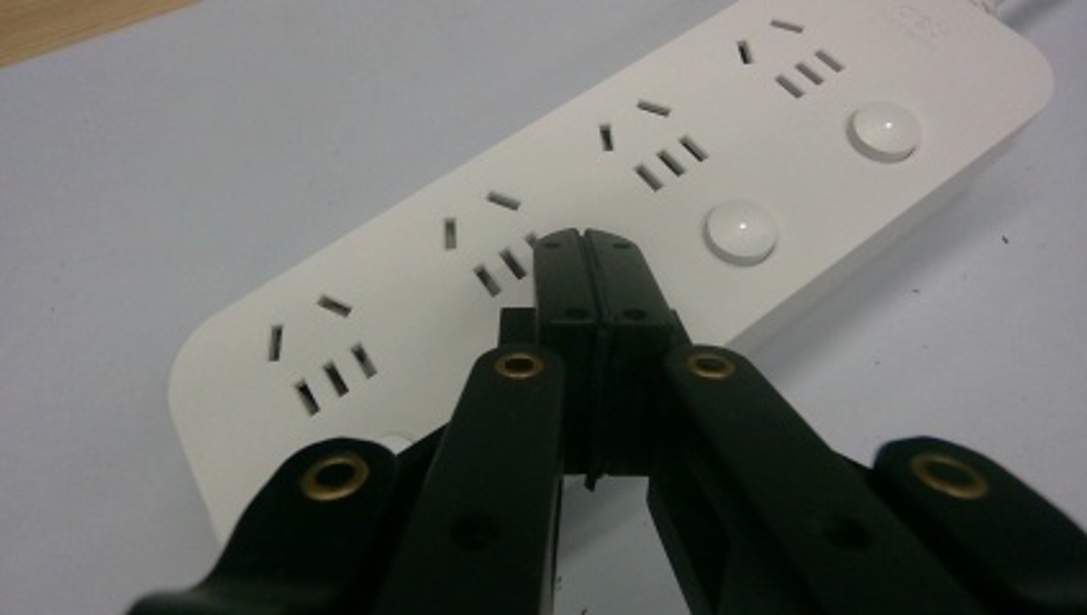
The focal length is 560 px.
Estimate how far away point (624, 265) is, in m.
0.094
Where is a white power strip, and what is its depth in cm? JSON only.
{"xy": [767, 147], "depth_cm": 12.2}
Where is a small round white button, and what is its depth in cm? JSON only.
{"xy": [742, 226], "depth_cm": 11.3}
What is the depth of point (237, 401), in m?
0.107
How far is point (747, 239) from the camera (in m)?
0.112
